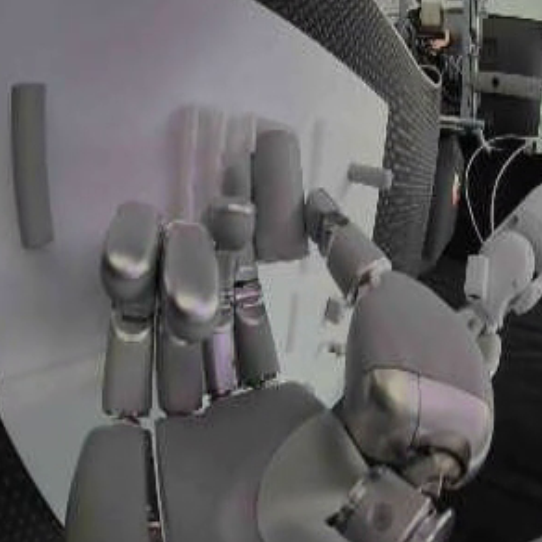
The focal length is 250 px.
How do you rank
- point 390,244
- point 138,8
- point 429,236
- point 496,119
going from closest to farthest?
point 138,8 < point 390,244 < point 496,119 < point 429,236

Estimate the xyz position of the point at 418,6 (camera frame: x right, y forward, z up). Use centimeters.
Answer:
(75.4, 83.3, 106.8)

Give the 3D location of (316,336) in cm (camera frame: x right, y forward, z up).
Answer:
(5.1, 27.3, -5.9)

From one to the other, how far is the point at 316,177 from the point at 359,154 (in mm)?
83

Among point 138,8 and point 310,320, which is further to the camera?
point 310,320

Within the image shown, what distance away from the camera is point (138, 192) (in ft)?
0.37

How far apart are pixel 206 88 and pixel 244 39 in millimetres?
37

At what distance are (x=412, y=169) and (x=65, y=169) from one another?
502 mm

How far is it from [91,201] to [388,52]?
35.6cm

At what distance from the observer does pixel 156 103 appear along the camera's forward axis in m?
0.10

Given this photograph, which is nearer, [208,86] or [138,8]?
[138,8]

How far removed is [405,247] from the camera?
0.48 metres

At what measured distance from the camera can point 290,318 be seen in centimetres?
22.8

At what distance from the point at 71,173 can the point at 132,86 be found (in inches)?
1.71

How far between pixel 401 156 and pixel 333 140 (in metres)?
0.22

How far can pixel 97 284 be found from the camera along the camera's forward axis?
0.11m

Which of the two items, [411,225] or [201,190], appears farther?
[411,225]

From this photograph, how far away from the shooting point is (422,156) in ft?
1.46

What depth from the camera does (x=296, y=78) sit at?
159mm

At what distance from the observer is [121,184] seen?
105 millimetres

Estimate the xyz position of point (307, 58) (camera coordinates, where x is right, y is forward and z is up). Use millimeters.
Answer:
(27, 161, 130)

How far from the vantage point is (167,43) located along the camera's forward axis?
3.84 inches

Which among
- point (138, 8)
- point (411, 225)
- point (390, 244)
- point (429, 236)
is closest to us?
point (138, 8)
